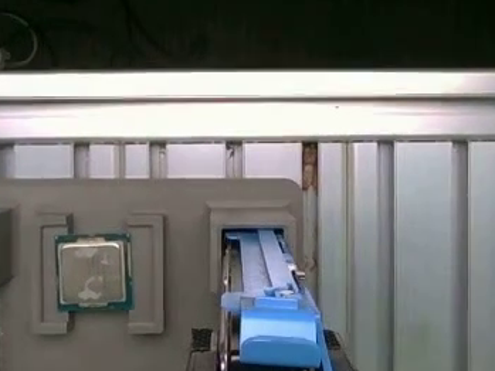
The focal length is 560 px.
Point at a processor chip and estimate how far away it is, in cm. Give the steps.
Pixel: (92, 275)
Opposite edges: (55, 273), (130, 270)
Span in the image = sqrt((130 - 55)^2 + (273 - 270)^2) = 75 px
True span ≈ 3.7 cm
Depth = focal length * true span / span in the image = 560 * 3.7 / 75 = 27.6 cm
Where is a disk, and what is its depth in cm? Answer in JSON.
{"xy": [275, 343], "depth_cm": 13.0}
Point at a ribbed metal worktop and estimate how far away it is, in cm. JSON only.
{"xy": [492, 258], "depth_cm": 29.9}
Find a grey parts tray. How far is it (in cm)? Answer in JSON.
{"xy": [168, 200], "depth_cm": 28.5}
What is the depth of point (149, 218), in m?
0.276
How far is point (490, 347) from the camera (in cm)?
29.9
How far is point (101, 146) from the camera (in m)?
0.293
